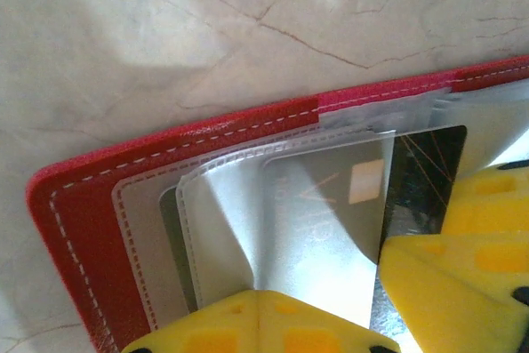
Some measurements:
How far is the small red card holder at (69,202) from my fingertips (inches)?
2.2 in
